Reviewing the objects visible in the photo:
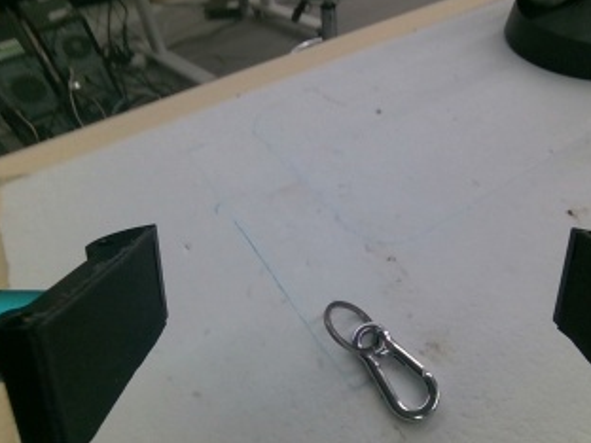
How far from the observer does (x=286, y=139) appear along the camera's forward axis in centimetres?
31.4

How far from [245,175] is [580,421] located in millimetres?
232

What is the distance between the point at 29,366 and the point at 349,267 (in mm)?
189

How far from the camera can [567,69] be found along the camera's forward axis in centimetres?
32.6

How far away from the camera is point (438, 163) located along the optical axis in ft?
0.913

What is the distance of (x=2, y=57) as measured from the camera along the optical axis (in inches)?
45.41

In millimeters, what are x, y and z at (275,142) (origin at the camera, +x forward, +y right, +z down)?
(313, -15, -59)

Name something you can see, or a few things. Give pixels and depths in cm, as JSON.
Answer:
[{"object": "small silver snap hook", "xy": [385, 362], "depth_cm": 19.4}]

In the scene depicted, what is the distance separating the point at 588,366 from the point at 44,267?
29.9cm

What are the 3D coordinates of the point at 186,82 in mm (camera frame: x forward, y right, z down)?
(1627, -423, -544)

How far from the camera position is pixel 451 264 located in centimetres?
22.5

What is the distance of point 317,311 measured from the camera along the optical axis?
21.6cm

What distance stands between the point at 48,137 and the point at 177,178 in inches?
49.88

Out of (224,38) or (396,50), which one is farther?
(224,38)

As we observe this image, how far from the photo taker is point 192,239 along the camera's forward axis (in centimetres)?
25.9

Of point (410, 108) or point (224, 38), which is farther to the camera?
point (224, 38)

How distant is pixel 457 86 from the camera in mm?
337

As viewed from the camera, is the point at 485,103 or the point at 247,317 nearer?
the point at 247,317
